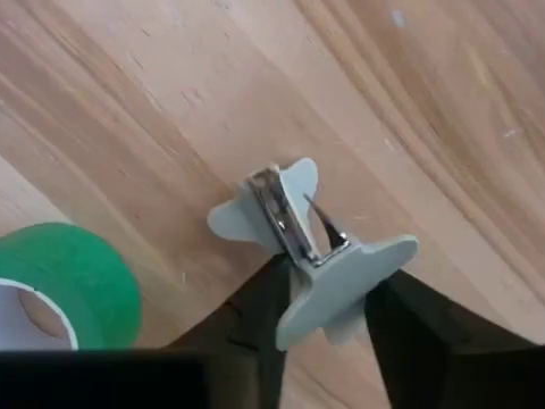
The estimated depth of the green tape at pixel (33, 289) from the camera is 11.8 centimeters.
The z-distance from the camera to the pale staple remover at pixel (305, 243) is 9.9 centimeters.
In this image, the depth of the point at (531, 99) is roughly 10.7 centimeters.
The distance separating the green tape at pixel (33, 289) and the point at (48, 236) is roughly 2.2 centimeters.
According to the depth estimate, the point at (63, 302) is 11.8 centimeters from the camera.
